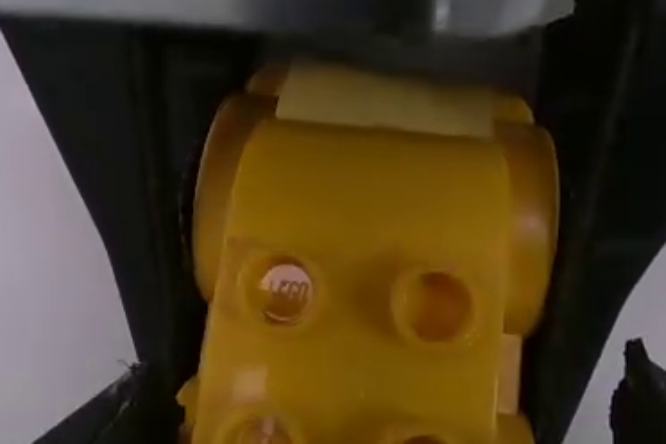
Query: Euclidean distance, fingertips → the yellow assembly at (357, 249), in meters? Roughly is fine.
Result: 0.03 meters
